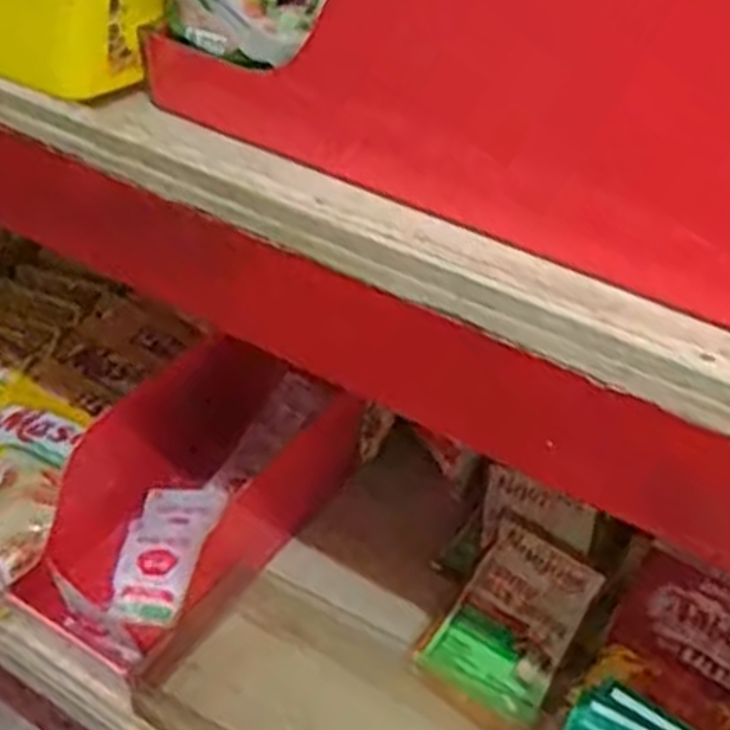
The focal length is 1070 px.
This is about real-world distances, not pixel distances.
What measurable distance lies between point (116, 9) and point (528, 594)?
471 mm

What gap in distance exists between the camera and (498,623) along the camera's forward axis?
697 mm

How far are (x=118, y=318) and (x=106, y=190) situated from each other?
0.449 metres

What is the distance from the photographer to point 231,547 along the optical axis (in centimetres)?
67.8

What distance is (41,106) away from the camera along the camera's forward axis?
1.311 ft

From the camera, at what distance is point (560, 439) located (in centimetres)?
34.1

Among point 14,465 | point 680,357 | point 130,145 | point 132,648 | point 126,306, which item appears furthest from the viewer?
point 126,306

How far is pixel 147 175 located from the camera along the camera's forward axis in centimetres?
38.1

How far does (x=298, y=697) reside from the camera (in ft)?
2.233

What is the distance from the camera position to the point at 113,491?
2.438ft

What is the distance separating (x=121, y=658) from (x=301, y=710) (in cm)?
11.5

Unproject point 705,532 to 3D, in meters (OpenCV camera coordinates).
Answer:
(0.102, 0.050, 0.331)

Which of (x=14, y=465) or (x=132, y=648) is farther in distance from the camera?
(x=14, y=465)

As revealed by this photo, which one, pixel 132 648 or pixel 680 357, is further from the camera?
pixel 132 648

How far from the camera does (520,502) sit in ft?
2.480

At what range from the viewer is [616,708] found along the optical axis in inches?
22.89

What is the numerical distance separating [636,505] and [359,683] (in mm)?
392

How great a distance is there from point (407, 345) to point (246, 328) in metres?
0.066

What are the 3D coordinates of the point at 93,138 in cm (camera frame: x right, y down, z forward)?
(-10.0, -8.3, 38.8)

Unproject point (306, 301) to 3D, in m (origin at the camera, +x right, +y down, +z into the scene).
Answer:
(-0.021, -0.023, 0.390)

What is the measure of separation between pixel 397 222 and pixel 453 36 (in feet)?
0.216

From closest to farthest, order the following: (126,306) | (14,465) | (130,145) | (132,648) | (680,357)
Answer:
(680,357), (130,145), (132,648), (14,465), (126,306)

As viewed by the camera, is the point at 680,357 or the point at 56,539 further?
the point at 56,539
